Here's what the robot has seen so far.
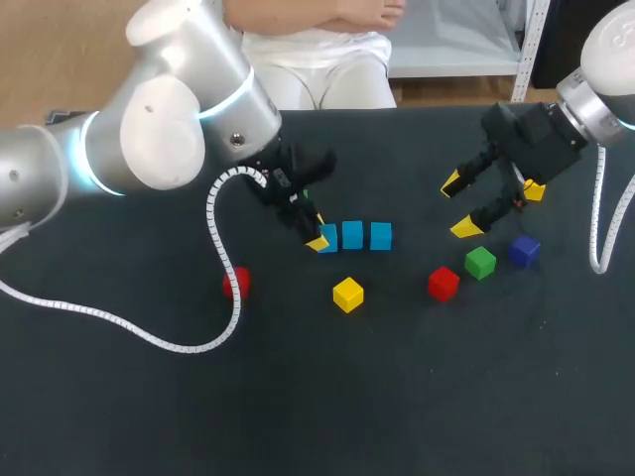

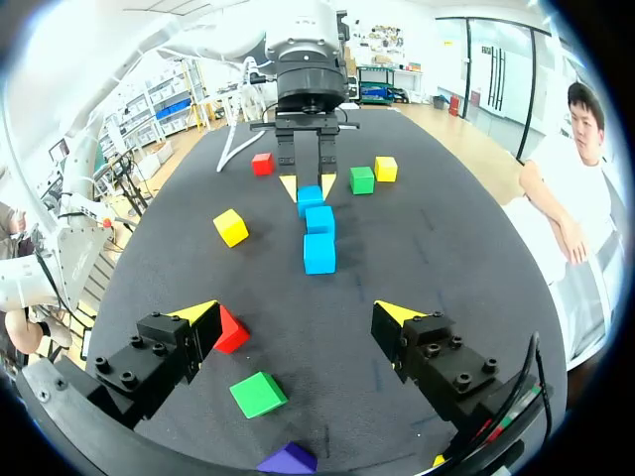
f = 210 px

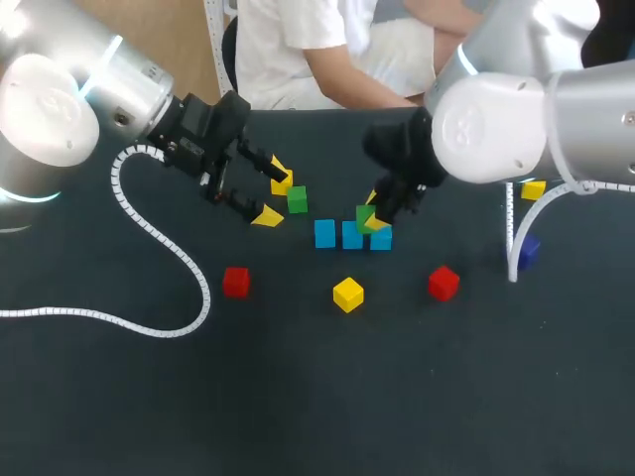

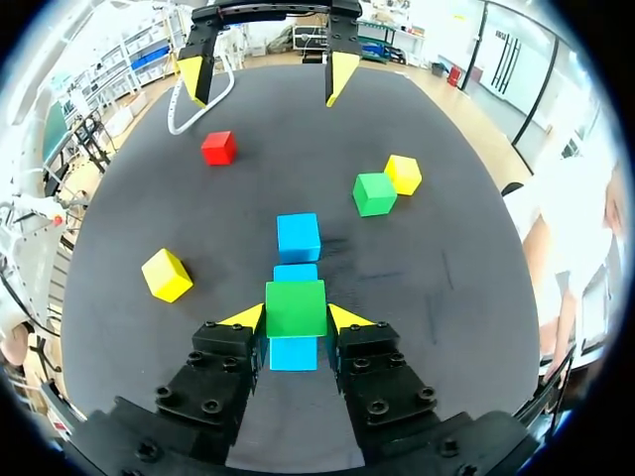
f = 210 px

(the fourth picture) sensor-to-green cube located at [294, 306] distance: 0.094 metres
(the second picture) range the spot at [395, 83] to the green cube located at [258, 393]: 4.898 metres
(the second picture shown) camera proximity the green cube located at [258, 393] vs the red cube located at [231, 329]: The green cube
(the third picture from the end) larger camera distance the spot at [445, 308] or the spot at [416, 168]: The spot at [416, 168]
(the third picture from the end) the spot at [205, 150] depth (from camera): 0.506 metres
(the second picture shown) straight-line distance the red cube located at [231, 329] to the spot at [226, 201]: 0.224 metres
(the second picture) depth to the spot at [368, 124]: 0.496 metres
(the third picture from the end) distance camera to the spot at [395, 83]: 3.272 metres
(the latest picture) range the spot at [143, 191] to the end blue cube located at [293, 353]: 0.264 metres
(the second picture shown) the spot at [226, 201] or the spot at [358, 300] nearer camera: The spot at [358, 300]
